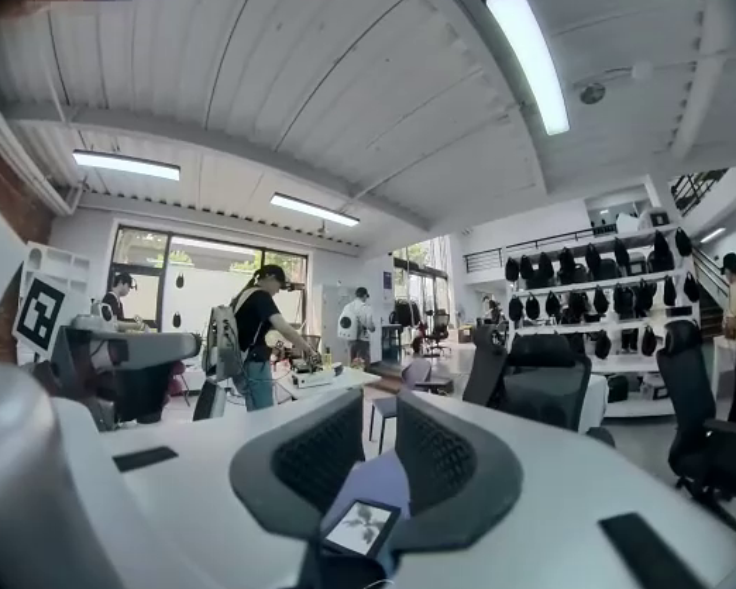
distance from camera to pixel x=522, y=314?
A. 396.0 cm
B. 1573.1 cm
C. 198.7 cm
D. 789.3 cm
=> C.
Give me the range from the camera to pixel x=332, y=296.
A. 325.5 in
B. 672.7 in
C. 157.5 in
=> C.
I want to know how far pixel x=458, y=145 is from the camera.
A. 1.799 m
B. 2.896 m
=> A.
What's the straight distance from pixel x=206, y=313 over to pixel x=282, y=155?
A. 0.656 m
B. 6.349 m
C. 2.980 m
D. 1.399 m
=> C.
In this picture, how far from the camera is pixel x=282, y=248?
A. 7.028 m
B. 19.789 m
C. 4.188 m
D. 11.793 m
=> C.
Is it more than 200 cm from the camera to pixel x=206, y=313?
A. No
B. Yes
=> B.
